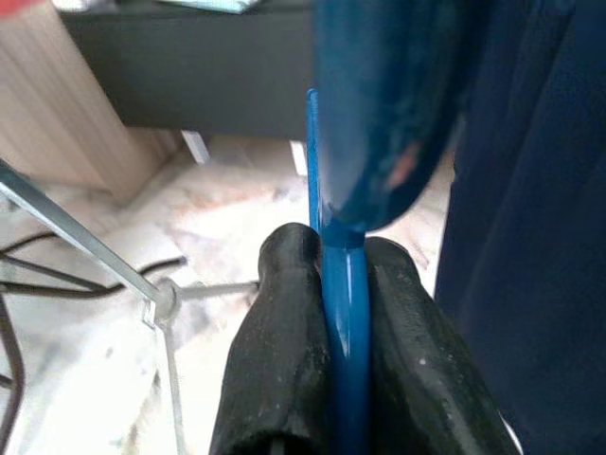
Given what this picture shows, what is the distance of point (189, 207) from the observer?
1.207 meters

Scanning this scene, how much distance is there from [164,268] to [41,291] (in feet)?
1.108

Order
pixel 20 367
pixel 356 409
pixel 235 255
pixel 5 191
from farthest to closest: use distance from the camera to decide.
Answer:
pixel 235 255 → pixel 20 367 → pixel 5 191 → pixel 356 409

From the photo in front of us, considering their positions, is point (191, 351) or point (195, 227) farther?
point (195, 227)

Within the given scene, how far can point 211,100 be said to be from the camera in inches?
38.41

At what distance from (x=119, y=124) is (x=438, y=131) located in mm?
1296

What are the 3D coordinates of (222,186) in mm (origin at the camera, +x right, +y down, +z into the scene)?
(-271, -143, 1245)

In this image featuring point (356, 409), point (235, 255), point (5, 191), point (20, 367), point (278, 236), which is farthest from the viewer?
point (235, 255)

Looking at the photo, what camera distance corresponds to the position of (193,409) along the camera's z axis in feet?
2.617

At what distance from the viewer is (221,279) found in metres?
0.996

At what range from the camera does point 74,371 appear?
900mm

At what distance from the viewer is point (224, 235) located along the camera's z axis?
1098mm

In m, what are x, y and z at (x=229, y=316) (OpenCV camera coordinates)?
(-0.182, 0.208, 0.923)

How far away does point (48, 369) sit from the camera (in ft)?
3.007

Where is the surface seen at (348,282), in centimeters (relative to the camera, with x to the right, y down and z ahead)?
(0.8, 0.9, 6.9)

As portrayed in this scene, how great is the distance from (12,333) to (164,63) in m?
0.682

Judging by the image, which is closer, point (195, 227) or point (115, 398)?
point (115, 398)

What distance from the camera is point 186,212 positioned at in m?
1.193

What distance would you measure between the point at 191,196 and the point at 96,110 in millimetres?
365

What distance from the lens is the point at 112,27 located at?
91.8 centimetres

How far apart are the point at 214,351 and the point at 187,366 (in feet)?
0.224

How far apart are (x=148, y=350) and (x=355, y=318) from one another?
3.144 feet

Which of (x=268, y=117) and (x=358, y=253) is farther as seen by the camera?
(x=268, y=117)
